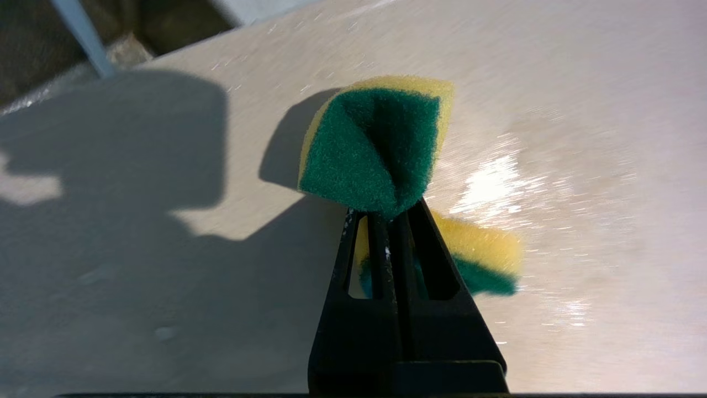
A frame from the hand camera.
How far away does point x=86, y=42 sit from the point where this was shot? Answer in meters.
Depth: 0.468 m.

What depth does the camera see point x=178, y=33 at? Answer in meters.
About 0.454 m.

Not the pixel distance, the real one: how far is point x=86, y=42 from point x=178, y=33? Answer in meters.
I get 0.128 m.

